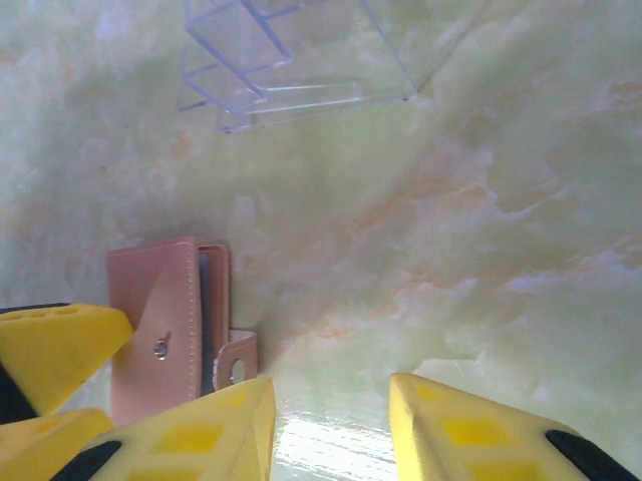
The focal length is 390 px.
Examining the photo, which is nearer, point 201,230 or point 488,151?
point 488,151

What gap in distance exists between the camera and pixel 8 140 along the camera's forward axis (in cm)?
28.9

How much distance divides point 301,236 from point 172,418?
108 millimetres

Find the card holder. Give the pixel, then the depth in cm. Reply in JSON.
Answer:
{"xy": [166, 321], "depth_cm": 18.7}

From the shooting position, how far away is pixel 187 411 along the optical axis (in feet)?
0.244

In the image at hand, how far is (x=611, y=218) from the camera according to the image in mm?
122

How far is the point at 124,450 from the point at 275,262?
11.9 cm

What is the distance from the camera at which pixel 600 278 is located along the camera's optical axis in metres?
0.122

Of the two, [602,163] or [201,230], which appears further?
[201,230]

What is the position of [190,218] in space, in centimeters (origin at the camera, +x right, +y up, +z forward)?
(-7.0, 1.2, 20.3)

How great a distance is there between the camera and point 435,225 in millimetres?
147

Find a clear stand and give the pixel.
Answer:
(291, 61)

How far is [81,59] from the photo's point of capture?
0.252m

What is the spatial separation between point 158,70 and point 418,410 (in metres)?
0.224

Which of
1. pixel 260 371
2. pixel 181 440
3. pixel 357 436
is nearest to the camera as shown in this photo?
pixel 181 440

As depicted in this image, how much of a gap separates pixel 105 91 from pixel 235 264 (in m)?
0.148

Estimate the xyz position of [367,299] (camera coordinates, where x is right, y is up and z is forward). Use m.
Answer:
(0.018, -0.023, 0.157)

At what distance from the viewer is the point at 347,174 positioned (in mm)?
164

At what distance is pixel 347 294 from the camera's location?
0.161m
